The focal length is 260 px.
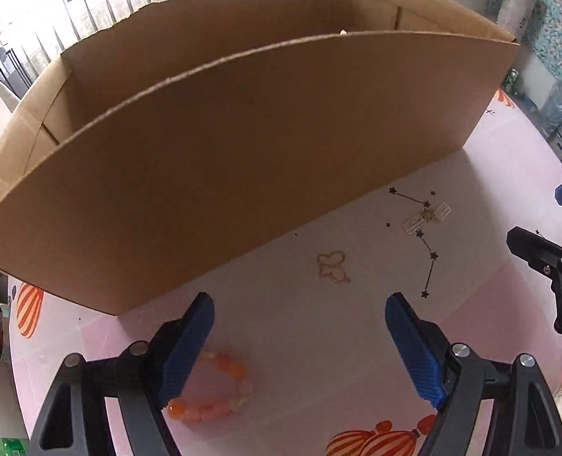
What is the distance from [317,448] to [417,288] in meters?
0.106

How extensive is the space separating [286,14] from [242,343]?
30.7 centimetres

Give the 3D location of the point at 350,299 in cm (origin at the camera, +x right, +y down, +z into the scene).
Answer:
(3.7, 3.9, 13.3)

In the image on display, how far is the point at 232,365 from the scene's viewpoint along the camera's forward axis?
4.71 inches

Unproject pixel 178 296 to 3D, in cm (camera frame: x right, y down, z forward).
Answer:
(-6.1, 4.0, 14.1)

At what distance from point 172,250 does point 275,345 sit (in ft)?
0.232

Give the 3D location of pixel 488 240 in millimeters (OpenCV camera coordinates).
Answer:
(145, 8, 138)

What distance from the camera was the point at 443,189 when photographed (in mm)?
160

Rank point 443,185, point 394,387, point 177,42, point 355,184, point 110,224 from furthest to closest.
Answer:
1. point 177,42
2. point 443,185
3. point 355,184
4. point 394,387
5. point 110,224

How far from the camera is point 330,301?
133mm

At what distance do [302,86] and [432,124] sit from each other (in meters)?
0.096

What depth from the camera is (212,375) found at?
0.120m

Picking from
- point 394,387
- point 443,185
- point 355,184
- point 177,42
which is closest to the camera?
point 394,387

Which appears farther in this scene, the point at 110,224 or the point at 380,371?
the point at 380,371

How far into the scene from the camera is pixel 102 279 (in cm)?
9.8

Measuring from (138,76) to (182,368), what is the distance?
26.2 cm

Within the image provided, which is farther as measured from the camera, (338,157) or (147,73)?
(147,73)

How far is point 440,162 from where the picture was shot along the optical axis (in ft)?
0.561

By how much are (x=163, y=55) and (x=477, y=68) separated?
26.2 cm

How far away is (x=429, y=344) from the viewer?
72mm

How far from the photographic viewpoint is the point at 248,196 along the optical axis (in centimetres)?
10.2

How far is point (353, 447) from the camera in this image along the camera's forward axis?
9.3cm

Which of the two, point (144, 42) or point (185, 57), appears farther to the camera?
point (185, 57)
